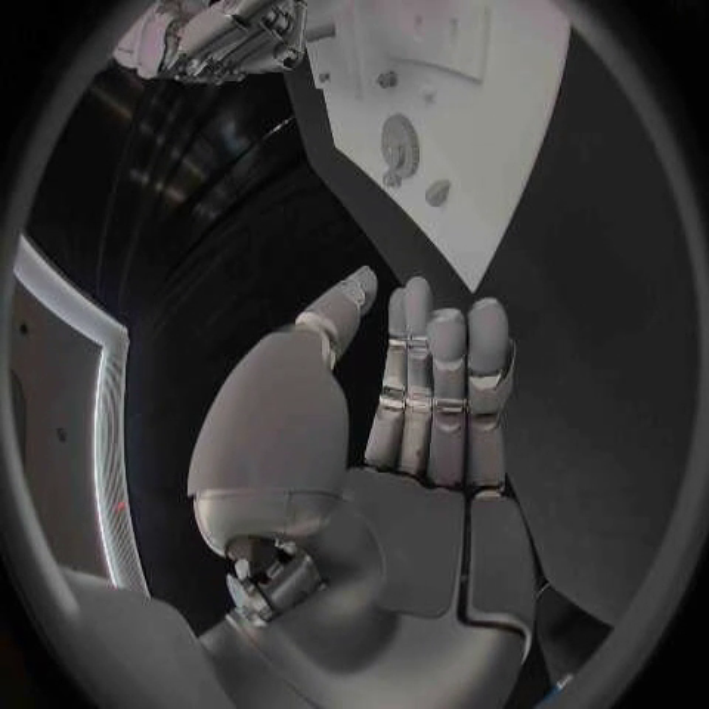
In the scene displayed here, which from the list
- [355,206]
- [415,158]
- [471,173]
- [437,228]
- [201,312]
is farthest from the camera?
[201,312]

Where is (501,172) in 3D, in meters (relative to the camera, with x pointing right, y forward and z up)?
(0.114, 0.105, 0.115)

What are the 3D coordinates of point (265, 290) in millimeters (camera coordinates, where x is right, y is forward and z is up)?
(-447, 912, 261)

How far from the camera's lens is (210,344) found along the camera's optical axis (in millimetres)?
879

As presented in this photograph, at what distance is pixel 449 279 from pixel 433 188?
11.2 cm

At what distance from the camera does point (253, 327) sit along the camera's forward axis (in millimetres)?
857

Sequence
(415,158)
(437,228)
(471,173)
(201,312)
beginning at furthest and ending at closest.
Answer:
1. (201,312)
2. (437,228)
3. (415,158)
4. (471,173)

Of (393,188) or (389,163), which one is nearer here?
(389,163)

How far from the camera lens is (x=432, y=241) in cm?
24.6

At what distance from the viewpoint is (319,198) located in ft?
3.433

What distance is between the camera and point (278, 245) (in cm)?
98.7

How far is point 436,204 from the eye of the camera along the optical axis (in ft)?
0.561

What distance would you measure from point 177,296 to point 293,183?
1028 millimetres

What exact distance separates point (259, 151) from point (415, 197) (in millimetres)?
1387

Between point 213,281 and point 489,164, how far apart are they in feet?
4.435

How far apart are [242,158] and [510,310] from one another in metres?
1.623

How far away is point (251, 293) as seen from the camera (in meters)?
0.921

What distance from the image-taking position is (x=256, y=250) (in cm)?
100.9

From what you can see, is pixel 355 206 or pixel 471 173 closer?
pixel 471 173

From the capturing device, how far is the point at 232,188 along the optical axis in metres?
1.096

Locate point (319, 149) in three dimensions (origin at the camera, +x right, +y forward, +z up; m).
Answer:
(-0.104, 0.463, 0.485)

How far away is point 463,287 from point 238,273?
1139mm

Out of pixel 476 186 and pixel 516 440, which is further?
pixel 516 440
